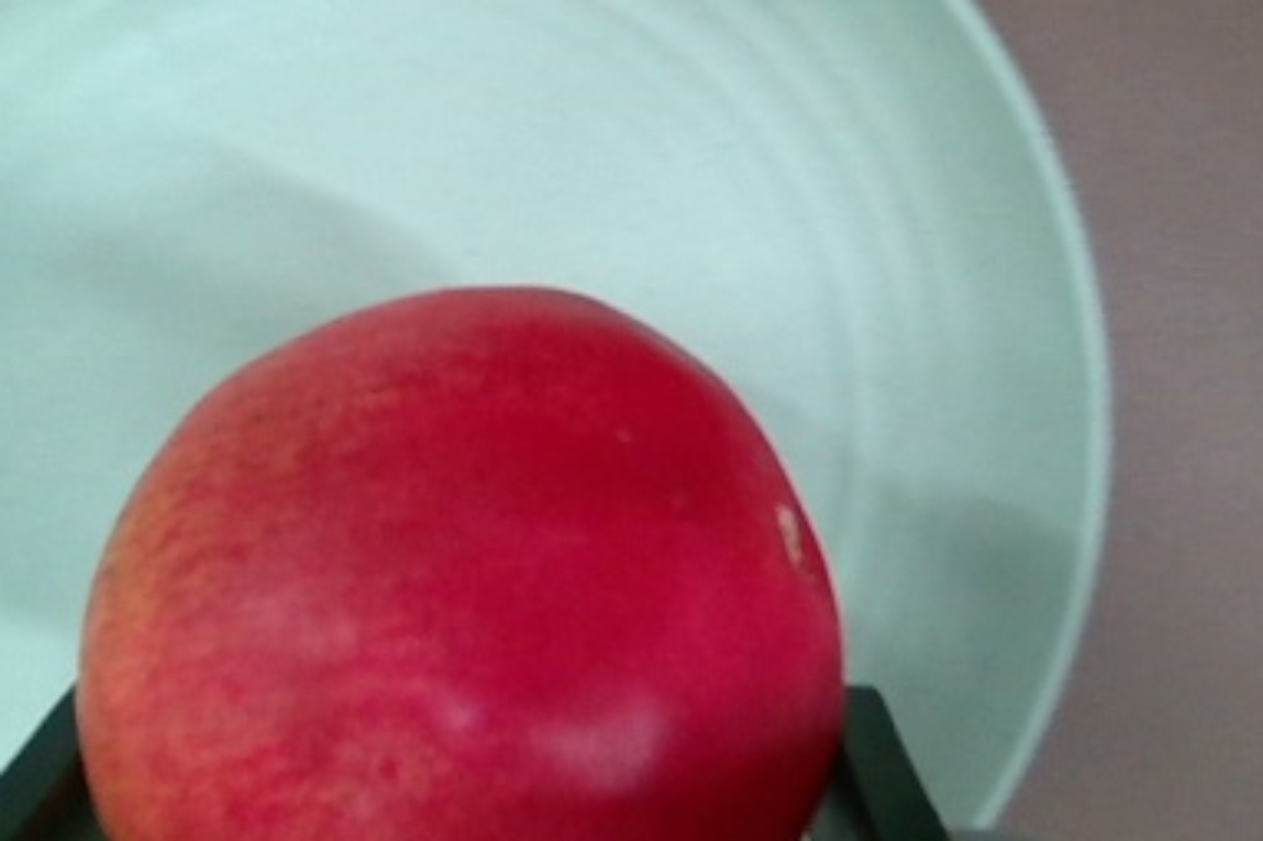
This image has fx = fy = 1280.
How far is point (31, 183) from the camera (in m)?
0.19
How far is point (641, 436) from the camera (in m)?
0.12
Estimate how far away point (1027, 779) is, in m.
0.23
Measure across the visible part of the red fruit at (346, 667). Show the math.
Actual size: about 7.4 cm
Edges: (80, 667), (839, 667)
Size in pixels = 839 - 80 = 759 px
